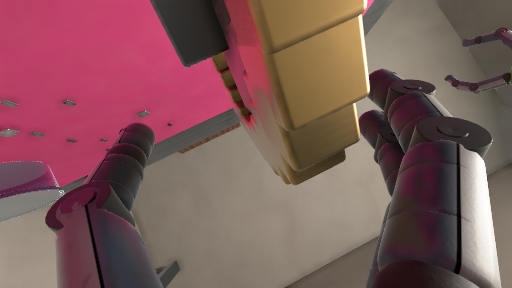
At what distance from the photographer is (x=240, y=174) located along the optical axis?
1.69 meters

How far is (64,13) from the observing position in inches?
9.99

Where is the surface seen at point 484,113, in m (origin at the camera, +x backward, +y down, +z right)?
(-1.804, -0.244, 1.826)

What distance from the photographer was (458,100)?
181.8 cm

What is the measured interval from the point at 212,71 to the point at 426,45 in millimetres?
2158

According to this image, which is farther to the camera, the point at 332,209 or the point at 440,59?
the point at 440,59

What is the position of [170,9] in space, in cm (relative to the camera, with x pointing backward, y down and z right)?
(-8.5, -5.0, -3.2)

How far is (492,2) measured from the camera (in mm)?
1658

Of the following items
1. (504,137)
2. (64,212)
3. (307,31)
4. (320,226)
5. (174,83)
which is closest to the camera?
(307,31)

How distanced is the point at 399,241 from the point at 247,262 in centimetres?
175.7

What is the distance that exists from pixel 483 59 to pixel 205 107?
2.42m

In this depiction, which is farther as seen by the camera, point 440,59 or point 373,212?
point 440,59

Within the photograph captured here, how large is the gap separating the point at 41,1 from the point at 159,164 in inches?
61.95

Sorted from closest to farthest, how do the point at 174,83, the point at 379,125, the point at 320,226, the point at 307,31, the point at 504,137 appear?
the point at 307,31
the point at 379,125
the point at 174,83
the point at 320,226
the point at 504,137

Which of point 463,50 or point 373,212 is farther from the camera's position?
point 463,50

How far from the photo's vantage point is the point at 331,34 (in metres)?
0.04

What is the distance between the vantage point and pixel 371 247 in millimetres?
1537

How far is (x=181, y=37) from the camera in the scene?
89 millimetres

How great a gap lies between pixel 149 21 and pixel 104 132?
13.69 inches

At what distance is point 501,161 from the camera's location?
5.725ft

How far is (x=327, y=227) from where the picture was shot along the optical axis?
1.64m

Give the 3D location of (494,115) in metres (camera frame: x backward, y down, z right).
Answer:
(-1.803, -0.228, 1.905)
